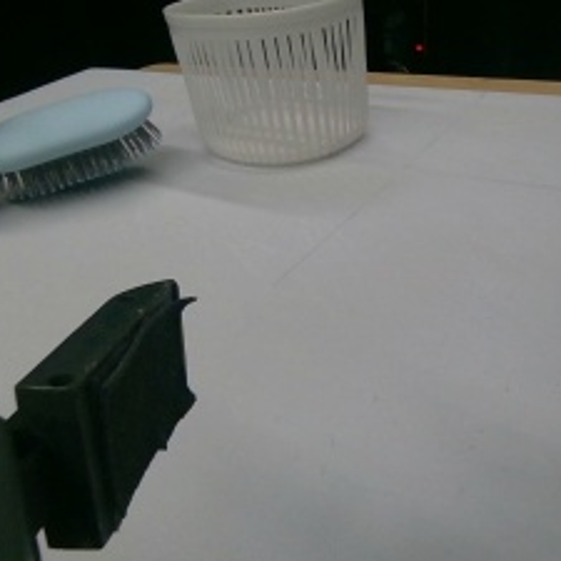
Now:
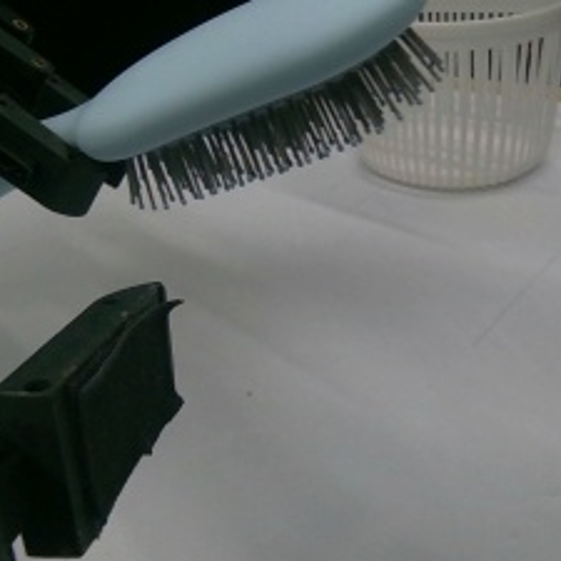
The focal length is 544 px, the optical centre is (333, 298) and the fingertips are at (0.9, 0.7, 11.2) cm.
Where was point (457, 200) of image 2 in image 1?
[286, 173]
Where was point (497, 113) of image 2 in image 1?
[318, 96]
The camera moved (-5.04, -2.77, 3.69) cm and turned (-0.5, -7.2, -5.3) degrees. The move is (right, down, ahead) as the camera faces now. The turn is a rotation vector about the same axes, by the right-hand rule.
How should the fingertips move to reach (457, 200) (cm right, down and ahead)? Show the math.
Same point in image 1: (286, 173)
Lens distortion: small
Without the rotation = (286, 173) rotated by (0.5, 7.2, 5.3) degrees = (366, 168)
Parallax in x = 366 - 457 = -91 px
Pixels from centre = 366 - 333 = 33 px
Depth = (focal length * move right - pixels from centre * move ahead) / parallax = (544 * (-5.04) - 33 * 3.69) / (-91) = (-2741.76 - 121.77) / (-91) = -2863.53 / (-91) = 31.5 cm
Right of the camera = (x - centre x) * depth / focal length = (457 - 333) * 31.5 / 544 = 7.2 cm
Down from the camera = (y - centre y) * depth / focal length = (200 - 298) * 31.5 / 544 = -5.7 cm
From the fingertips = (right, down, depth) - fingertips = (7.2, -5.7, 31.5) - (0.9, 0.7, 11.2) = (6.3, -6.4, 20.3) cm
If I closed now, would that point be between the fingertips? no
